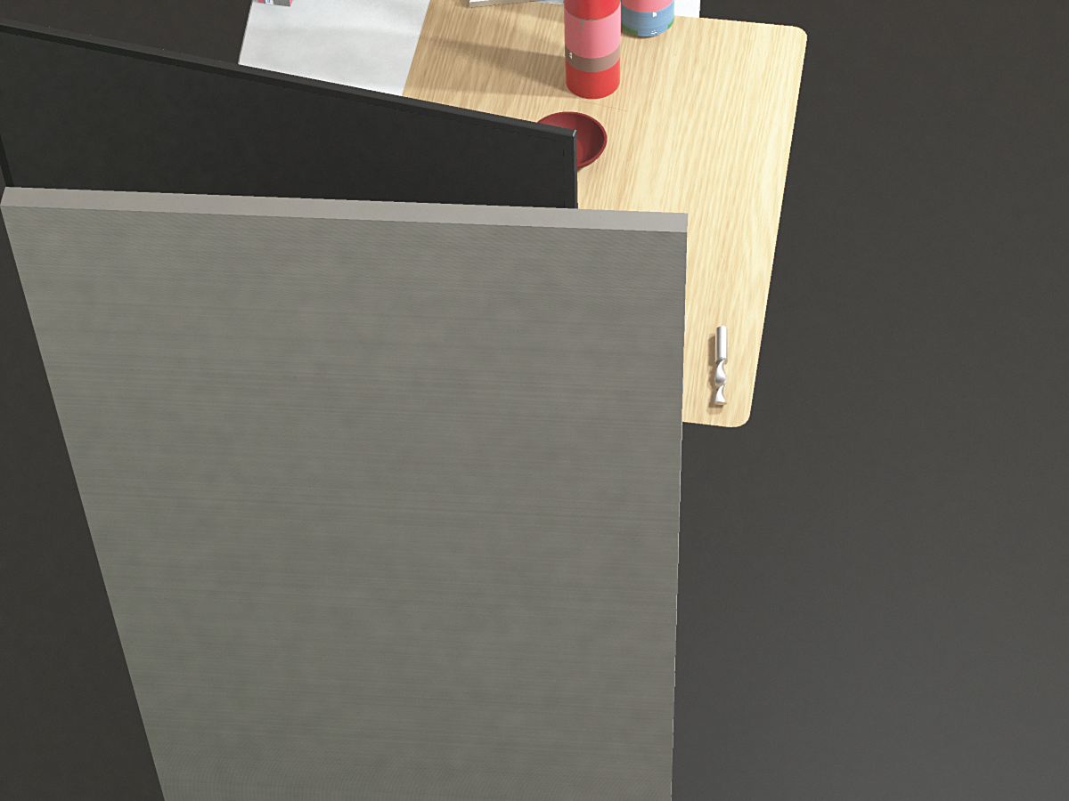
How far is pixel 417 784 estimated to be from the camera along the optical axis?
100.19 inches

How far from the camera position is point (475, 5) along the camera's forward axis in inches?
110.91

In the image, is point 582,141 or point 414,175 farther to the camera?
point 582,141

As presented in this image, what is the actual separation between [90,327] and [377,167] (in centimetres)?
27.6

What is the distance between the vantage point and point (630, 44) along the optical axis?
9.103ft

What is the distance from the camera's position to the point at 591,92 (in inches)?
106.81

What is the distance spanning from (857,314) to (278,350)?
5.278ft

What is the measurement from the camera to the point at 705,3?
3.913 metres

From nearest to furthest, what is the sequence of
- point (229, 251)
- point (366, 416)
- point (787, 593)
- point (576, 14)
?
point (229, 251) < point (366, 416) < point (576, 14) < point (787, 593)

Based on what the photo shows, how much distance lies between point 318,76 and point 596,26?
32.7 cm

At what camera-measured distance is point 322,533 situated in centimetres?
222.0

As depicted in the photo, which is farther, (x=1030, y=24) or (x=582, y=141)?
(x=1030, y=24)

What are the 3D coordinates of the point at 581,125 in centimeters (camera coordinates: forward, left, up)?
(267.8, -5.0, 29.4)

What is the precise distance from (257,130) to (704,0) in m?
1.916

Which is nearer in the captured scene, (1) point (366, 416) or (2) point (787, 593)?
(1) point (366, 416)

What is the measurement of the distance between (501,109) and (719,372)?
0.444 metres

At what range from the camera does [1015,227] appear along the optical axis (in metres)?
3.592

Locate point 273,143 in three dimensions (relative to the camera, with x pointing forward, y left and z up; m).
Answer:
(2.117, 0.220, 0.217)

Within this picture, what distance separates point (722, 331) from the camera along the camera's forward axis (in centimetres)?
248.7

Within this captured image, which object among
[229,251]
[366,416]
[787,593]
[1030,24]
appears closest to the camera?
[229,251]

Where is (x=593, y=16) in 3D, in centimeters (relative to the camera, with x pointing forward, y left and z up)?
(262.9, -6.2, 40.4)

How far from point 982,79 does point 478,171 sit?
6.199 feet

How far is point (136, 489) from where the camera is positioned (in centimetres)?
219.1
